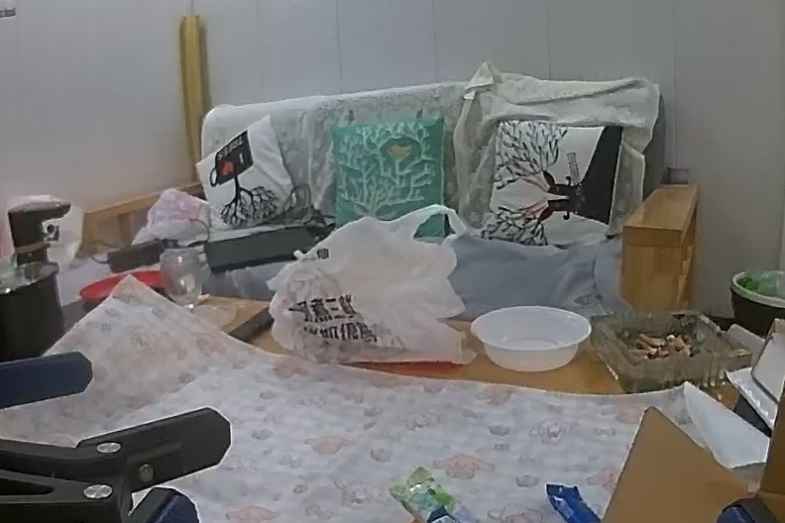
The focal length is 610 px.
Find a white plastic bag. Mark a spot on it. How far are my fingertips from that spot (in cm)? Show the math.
Where the fingertips would meet: at (456, 494), depth ~ 12.9 cm
White plastic bag: at (373, 290), depth ~ 67.5 cm
Ahead = object depth - fingertip depth = 67.5 - 12.9 = 54.6 cm
Right of the fingertips ~ -8.8 cm
Down from the fingertips ~ -7.6 cm
Straight-line distance = sqrt(ahead**2 + right**2 + down**2) = sqrt(54.6**2 + (-8.8)**2 + (-7.6)**2) = 55.8 cm
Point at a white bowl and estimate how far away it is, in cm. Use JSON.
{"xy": [527, 340], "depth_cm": 74.4}
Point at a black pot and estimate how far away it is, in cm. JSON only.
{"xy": [15, 308], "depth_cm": 65.6}
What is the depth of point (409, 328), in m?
0.686
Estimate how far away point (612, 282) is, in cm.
137.6
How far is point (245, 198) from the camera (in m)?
2.134
